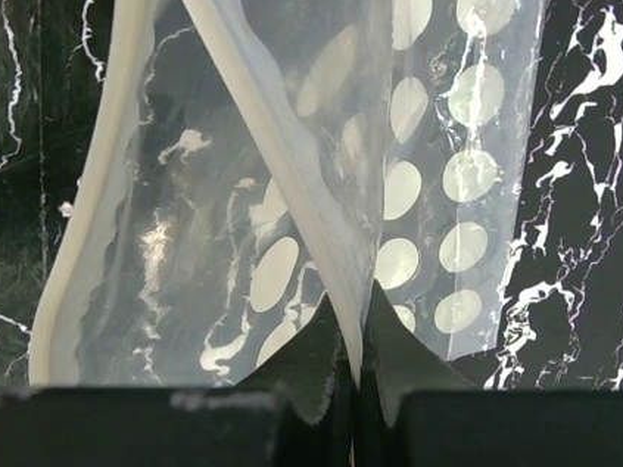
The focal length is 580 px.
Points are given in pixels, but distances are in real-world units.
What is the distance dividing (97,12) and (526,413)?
0.217m

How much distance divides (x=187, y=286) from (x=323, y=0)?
13.8 cm

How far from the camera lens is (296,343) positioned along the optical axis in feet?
0.331

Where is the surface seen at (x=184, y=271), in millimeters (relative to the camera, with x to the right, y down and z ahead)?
(-56, 17, 264)

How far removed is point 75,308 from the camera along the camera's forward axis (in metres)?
0.257

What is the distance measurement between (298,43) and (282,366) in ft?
0.582

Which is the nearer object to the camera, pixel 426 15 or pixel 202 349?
pixel 426 15

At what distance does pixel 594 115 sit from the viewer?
28.8 cm

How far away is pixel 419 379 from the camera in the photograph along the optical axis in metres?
0.083

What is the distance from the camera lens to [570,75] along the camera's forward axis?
0.273m

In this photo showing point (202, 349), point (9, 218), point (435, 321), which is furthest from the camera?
point (435, 321)

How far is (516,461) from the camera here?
3.1cm

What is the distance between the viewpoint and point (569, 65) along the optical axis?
0.270 m

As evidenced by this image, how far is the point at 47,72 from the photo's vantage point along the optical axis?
21.4 centimetres

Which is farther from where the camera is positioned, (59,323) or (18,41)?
(59,323)

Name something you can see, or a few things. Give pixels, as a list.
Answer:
- clear dotted bag (371, 121)
- zipper strip (240, 49)

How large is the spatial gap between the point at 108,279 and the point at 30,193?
47mm

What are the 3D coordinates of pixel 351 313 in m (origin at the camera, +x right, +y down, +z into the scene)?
(0.008, 0.016, 0.117)
